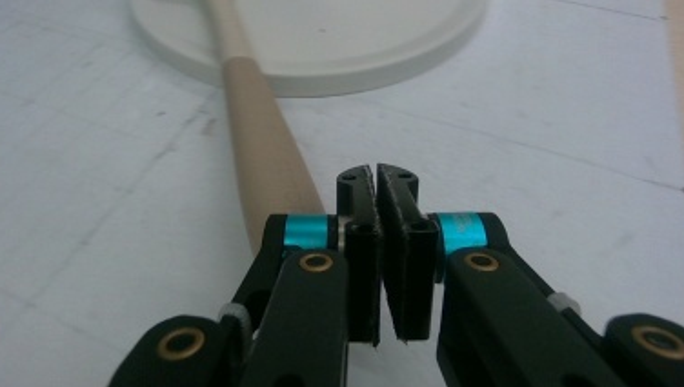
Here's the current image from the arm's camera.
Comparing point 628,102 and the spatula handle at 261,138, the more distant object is point 628,102.
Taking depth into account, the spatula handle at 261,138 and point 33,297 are 8.9 centimeters apart.
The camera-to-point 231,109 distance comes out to 15.9 centimeters.
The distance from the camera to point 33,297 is 12.4 centimeters.
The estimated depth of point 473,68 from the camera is 19.1 centimeters.
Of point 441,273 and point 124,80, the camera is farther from point 124,80.
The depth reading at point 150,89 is 18.1 centimeters.
